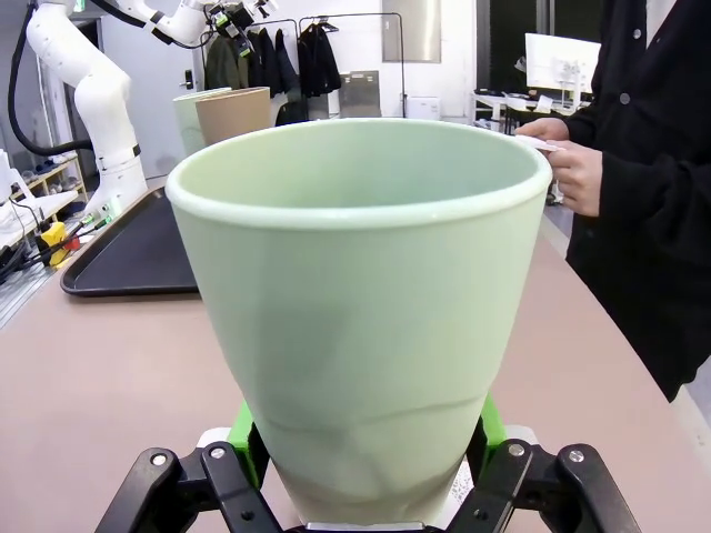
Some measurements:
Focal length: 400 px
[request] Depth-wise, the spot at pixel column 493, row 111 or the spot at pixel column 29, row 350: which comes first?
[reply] the spot at pixel column 29, row 350
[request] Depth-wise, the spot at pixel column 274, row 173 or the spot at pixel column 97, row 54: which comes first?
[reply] the spot at pixel column 274, row 173
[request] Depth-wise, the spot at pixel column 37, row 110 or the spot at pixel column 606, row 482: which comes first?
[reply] the spot at pixel column 606, row 482
